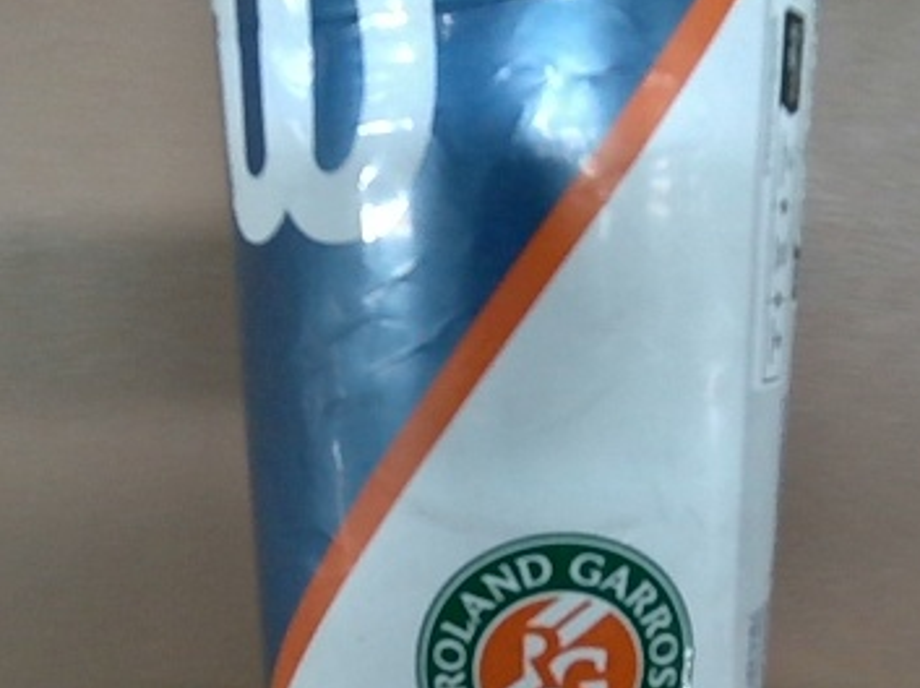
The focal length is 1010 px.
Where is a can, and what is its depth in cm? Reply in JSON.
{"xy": [517, 76], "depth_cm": 9.3}
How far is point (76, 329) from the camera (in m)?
0.174
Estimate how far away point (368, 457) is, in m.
0.104
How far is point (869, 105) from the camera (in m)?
0.161
